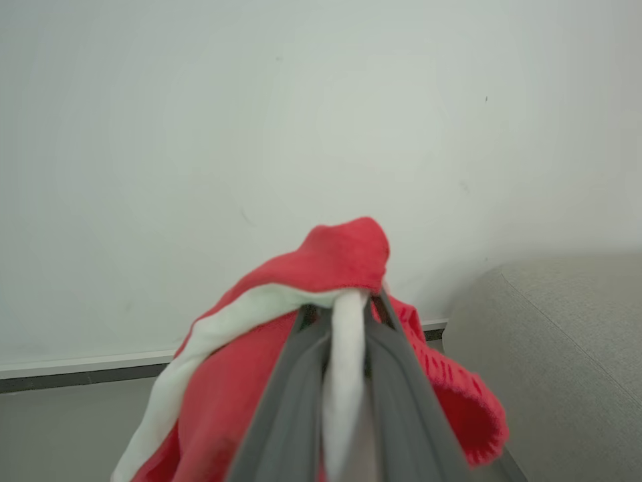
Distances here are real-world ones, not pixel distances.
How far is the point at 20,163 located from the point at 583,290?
0.879 meters

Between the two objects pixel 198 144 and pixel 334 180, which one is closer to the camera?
pixel 198 144

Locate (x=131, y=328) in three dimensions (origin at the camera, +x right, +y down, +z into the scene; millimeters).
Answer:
(-365, 168, 633)

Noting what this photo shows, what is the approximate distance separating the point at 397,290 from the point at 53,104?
68.5 centimetres

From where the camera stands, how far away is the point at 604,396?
1.282 ft

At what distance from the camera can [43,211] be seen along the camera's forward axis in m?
0.496

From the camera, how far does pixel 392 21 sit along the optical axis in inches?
18.88

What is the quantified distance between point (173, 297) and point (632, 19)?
3.261ft

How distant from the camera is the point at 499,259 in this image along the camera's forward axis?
0.787 metres

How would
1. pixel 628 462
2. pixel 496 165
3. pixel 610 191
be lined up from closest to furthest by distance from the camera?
pixel 628 462
pixel 496 165
pixel 610 191

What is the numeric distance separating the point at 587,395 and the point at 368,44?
0.585 meters

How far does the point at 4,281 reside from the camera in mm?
531

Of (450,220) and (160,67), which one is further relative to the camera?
(450,220)

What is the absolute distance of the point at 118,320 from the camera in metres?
0.619

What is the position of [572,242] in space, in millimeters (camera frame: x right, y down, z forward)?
(663, 3, 817)

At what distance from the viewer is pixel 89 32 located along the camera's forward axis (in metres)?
0.409

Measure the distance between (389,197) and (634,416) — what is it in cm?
47.6

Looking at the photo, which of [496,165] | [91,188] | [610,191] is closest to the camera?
[91,188]

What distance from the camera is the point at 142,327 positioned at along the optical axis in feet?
2.092

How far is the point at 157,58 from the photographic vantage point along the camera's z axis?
1.439 ft

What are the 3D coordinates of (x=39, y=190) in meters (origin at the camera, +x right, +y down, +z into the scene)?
(-0.405, -0.073, 0.480)

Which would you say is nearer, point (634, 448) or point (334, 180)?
point (634, 448)

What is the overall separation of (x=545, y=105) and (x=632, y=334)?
430mm
